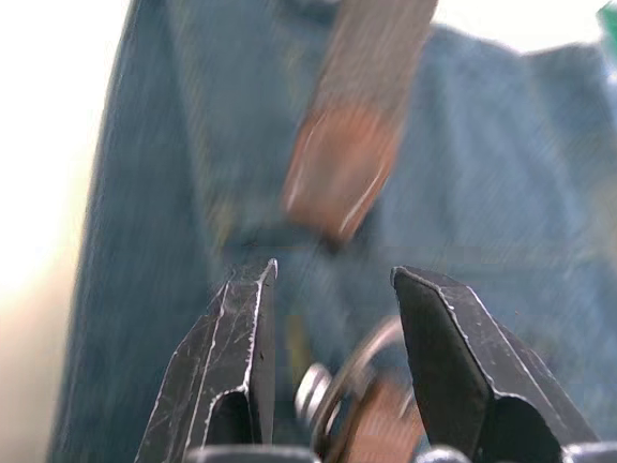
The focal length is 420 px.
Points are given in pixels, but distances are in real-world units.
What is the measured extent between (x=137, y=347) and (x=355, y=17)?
0.372 feet

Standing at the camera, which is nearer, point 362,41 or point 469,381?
point 469,381

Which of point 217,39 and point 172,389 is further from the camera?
point 217,39

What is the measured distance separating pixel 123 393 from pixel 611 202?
0.306 m

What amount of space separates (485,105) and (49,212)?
0.225 m

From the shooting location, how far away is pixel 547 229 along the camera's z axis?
0.751 feet

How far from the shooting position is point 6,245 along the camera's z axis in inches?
4.37

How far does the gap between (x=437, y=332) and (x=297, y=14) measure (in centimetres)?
16.8

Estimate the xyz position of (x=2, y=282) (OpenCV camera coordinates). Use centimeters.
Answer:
(-7.9, 1.3, 10.8)

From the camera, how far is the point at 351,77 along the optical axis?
4.66 inches

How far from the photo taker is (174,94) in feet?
0.491

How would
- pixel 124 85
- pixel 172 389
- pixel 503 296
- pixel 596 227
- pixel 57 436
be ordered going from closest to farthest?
pixel 172 389, pixel 57 436, pixel 124 85, pixel 503 296, pixel 596 227

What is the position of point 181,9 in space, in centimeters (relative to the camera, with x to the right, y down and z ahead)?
(-5.0, -8.7, 16.3)

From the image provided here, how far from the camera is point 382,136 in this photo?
4.77 inches

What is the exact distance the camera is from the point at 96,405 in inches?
4.32

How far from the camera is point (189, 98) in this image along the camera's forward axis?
15.2 cm

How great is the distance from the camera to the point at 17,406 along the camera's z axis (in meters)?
0.102

